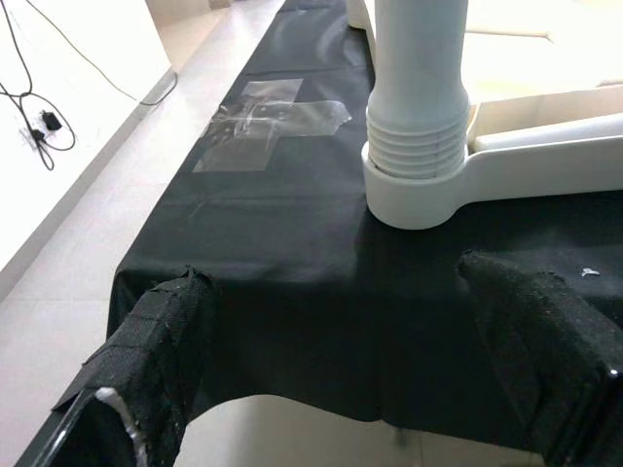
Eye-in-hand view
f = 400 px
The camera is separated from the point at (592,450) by 0.062 meters.
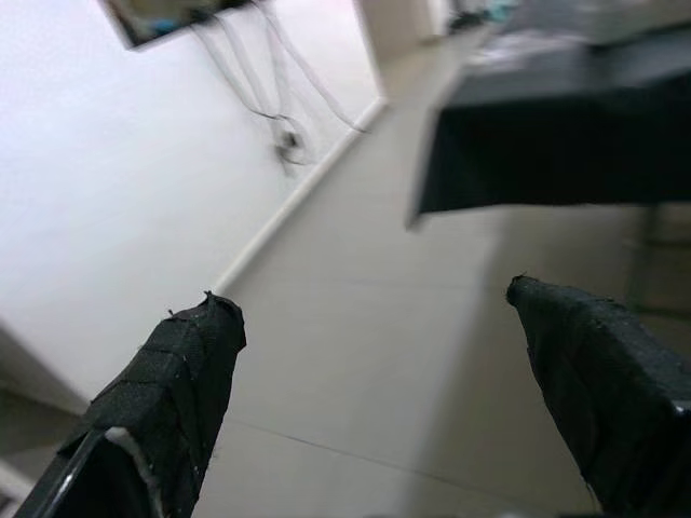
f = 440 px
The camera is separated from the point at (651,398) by 0.060 meters.
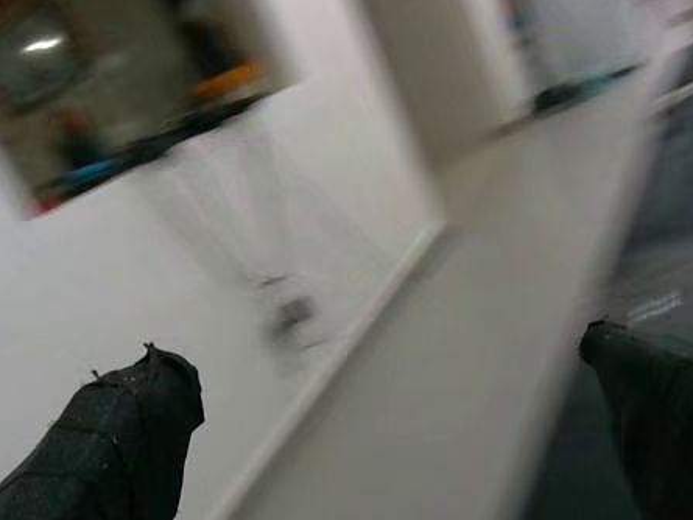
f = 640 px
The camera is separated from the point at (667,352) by 0.085 meters.
